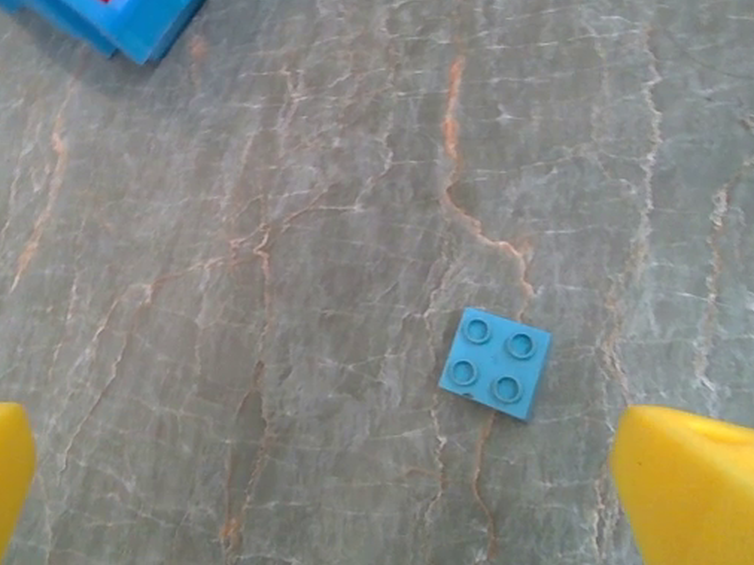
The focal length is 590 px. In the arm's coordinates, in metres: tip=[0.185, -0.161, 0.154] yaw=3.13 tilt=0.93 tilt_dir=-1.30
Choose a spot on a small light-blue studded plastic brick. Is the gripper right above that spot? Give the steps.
Small light-blue studded plastic brick: at (496, 355)
Where the gripper would land: (468, 459)
Gap right in the image ≈ 0.018 m
Gap up in the image ≈ 0.034 m
Image right, in the arm's axes = (cos(yaw), sin(yaw)) = (cos(3.13), sin(3.13)) = (-1.000, 0.012)
Image up, in the arm's axes = (-sin(yaw), cos(yaw)) = (-0.012, -1.000)
Move = gap right × image right + gap up × image up = 0.018 × (-1.000, 0.012) + 0.034 × (-0.012, -1.000) = (-0.018, -0.034) m
Target = tip + move = (0.185, -0.161) + (-0.018, -0.034) = (0.167, -0.195) m
Length of the move = √((-0.018)² + (-0.034)²) = 0.038 m
Lined up (within 0.02 m)? 0.038 ≥ 0.02, so no
